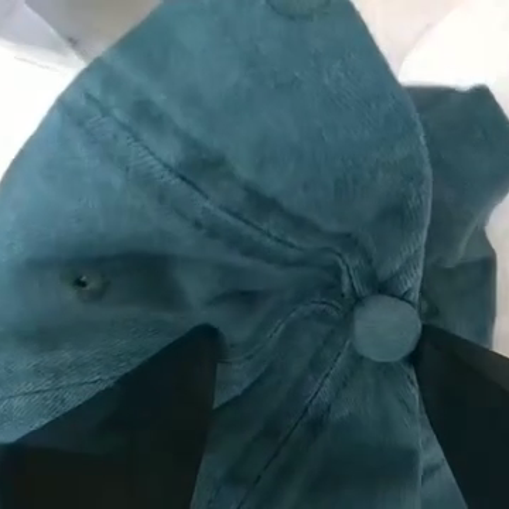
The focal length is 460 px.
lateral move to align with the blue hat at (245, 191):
Left by 1.5 centimeters
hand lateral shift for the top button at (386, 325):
Right by 1.7 centimeters
